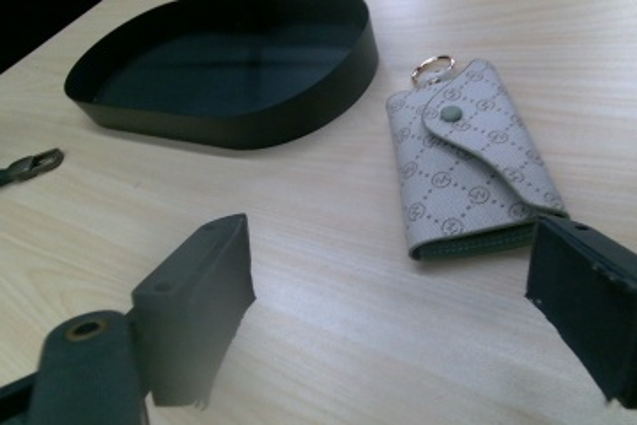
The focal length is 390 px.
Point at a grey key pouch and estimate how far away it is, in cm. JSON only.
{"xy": [471, 160], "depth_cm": 17.1}
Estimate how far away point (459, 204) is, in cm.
16.2
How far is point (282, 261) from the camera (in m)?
0.194
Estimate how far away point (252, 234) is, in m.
0.211
